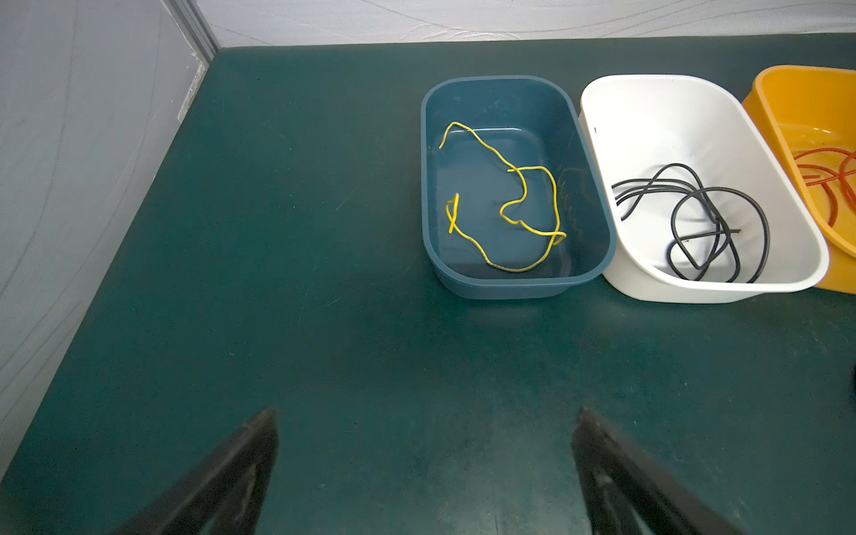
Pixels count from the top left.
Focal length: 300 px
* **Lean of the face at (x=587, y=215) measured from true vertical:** 6 deg
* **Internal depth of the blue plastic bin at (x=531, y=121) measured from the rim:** 2.4 inches
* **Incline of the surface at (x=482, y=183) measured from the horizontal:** 0 deg
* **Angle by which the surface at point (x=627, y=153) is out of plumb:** 89 deg
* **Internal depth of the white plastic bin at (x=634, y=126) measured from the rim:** 2.5 inches
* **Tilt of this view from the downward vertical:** 26 deg
